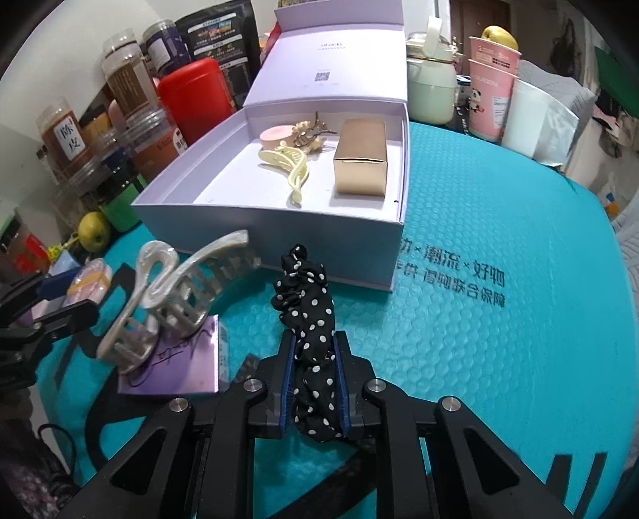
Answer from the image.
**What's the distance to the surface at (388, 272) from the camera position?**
~14.0cm.

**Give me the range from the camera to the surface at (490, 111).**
~24.2cm.

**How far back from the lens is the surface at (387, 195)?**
~20.5cm.

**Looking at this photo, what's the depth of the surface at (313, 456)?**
~10.3cm.

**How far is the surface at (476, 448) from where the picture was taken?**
~4.7cm.

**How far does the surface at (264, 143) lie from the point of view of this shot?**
~27.0cm.

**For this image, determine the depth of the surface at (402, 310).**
~14.5cm.

